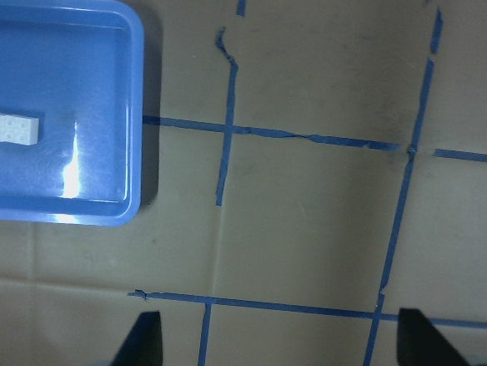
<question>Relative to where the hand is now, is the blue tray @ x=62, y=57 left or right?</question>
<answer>left</answer>
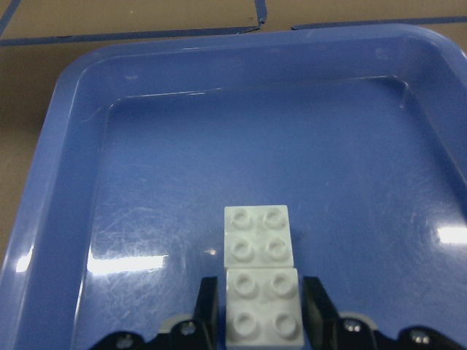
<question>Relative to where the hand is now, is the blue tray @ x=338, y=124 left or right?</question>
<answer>right</answer>
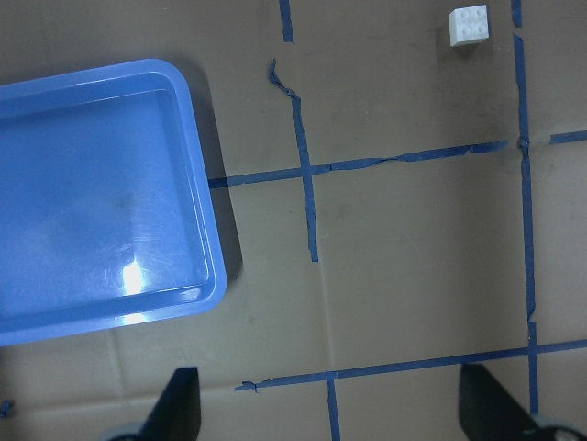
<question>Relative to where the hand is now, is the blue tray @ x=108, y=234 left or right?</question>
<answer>left</answer>
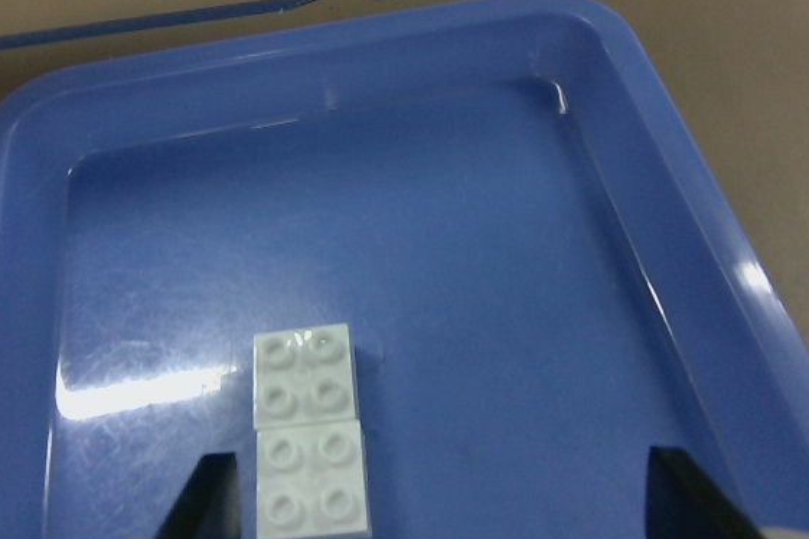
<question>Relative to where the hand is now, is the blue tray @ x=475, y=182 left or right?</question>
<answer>right</answer>
